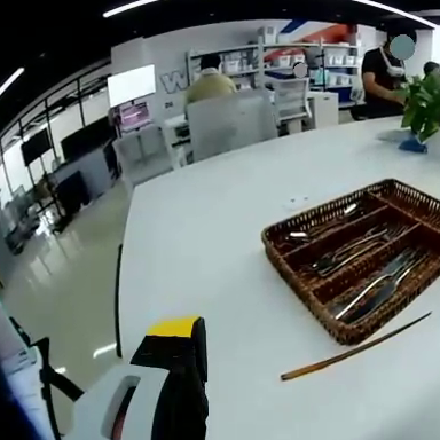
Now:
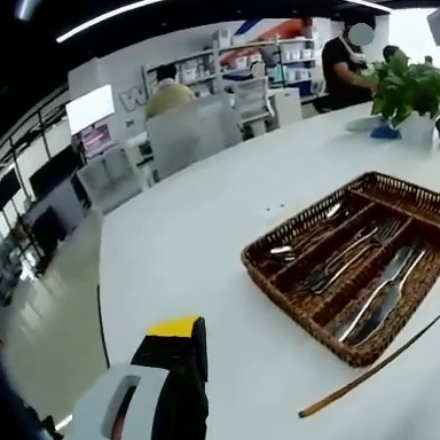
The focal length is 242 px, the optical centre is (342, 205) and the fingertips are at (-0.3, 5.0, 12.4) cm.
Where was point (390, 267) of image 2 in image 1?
[391, 264]
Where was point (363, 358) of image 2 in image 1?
[349, 335]
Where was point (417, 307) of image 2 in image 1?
[409, 302]
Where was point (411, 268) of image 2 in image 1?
[411, 268]
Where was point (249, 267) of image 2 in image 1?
[266, 244]
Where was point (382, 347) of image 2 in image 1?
[369, 331]
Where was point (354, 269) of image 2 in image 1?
[358, 260]
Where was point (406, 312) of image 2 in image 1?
[397, 304]
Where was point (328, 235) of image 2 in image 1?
[341, 227]
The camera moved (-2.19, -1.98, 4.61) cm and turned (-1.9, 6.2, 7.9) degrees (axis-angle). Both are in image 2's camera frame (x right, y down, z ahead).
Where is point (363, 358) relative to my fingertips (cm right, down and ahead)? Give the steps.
Same point in image 1: (349, 335)
Lens distortion: too large to triangulate
Depth ≈ 22.9 cm
Right of the camera ≈ 2.3 cm
Down from the camera ≈ 16.8 cm
Offset = (right, down, depth) - fingertips = (2.3, 16.8, 22.9) - (-0.3, 5.0, 12.4) = (2.6, 11.8, 10.5) cm
Between the fingers? no
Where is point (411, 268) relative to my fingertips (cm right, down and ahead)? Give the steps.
Same point in image 1: (411, 268)
Lens distortion: small
Without the rotation = (411, 268) rotated by (1.9, -6.2, -7.9) degrees = (390, 250)
Shift in x = 390 - 411 = -21 px
Pixels from centre = 390 - 342 = 48 px
Depth = (focal length * move right - pixels from centre * move ahead) / shift = (242 * (-2.19) - 48 * 4.61) / (-21) = (-529.98 - 221.28) / (-21) = -751.26 / (-21) = 35.8 cm
Right of the camera ≈ 10.8 cm
Down from the camera ≈ 9.8 cm
Offset = (right, down, depth) - fingertips = (10.8, 9.8, 35.8) - (-0.3, 5.0, 12.4) = (11.1, 4.8, 23.4) cm
Between the fingers? no
